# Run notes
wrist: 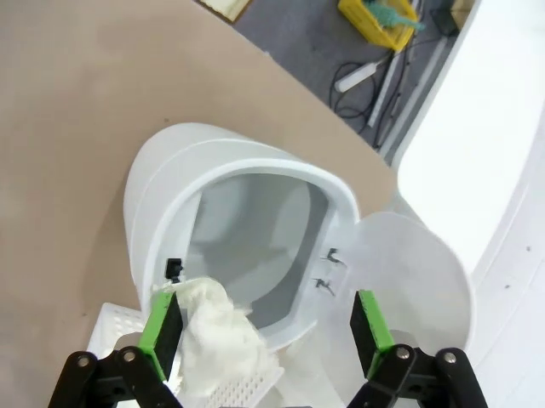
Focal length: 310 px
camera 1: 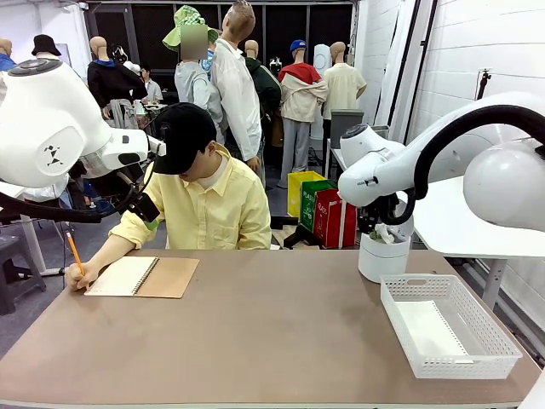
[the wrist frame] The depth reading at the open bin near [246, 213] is 11.4 inches.
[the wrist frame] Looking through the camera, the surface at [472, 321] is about 3.8 inches away.
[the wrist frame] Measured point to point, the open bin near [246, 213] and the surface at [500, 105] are 24.4 inches apart.
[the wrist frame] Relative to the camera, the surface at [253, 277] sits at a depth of 10.3 inches.
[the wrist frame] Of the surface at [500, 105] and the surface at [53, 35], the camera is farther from the surface at [500, 105].
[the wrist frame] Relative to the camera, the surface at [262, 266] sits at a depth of 10.5 inches.
